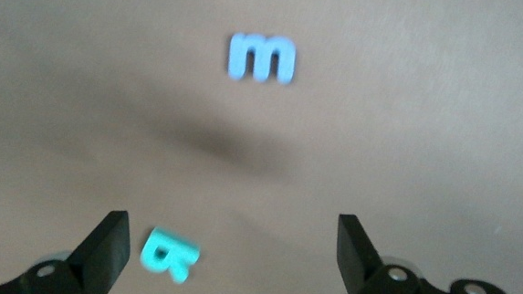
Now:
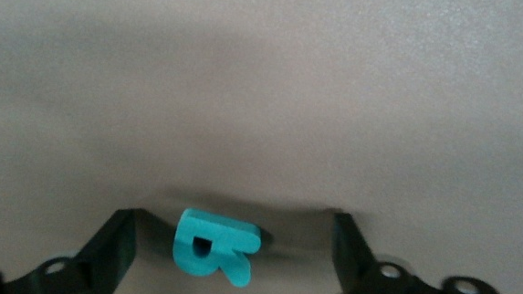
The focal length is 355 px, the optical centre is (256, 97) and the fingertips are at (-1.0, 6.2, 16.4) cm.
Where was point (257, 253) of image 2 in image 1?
[195, 263]
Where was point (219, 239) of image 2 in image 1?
[172, 251]
